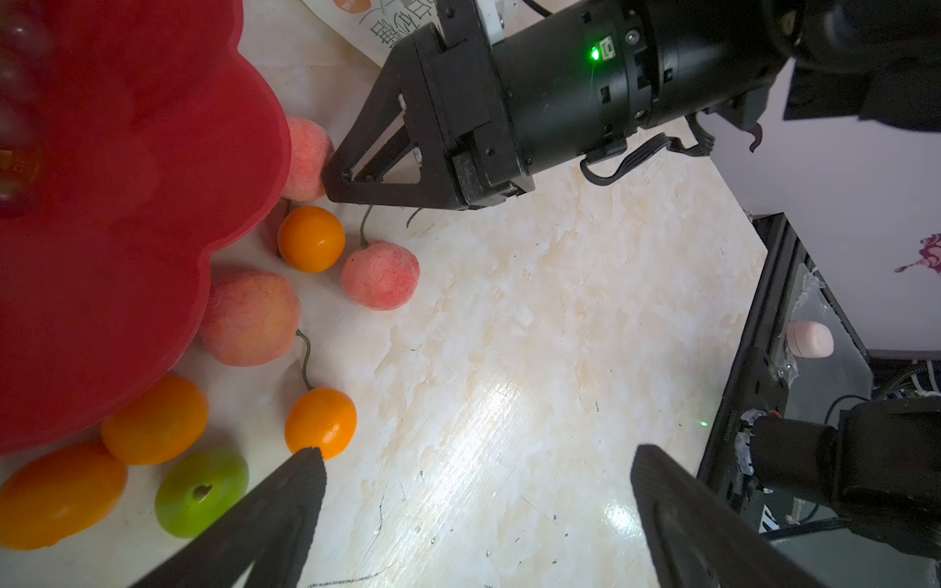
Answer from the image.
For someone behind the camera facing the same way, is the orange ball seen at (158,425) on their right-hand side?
no
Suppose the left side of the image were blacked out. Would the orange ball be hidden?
yes
